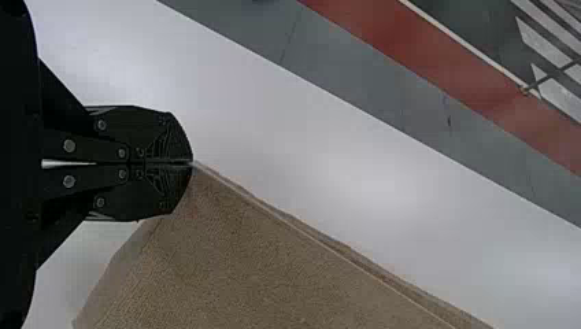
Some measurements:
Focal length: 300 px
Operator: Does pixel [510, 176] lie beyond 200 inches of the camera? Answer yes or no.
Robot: no
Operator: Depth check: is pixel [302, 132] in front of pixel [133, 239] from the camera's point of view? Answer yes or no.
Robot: no
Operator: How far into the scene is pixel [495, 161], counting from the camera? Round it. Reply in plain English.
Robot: Depth: 84 inches.
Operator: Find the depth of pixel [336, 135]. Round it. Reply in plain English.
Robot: 16 inches from the camera.
